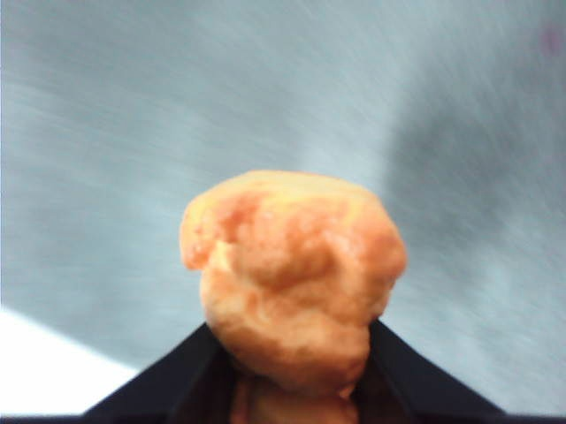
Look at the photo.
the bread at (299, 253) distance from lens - 0.078 m.
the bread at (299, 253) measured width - 0.048 m.
